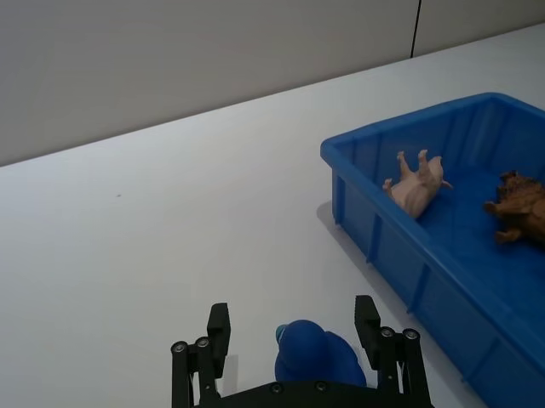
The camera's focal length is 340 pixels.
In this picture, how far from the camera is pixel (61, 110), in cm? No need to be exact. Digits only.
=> 39
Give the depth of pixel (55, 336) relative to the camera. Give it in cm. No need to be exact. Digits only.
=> 22
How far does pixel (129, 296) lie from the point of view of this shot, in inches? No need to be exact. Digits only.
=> 10
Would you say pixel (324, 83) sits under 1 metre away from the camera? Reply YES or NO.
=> YES.
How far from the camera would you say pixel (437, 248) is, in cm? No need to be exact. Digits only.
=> 17
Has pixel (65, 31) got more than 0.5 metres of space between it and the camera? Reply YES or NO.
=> NO.
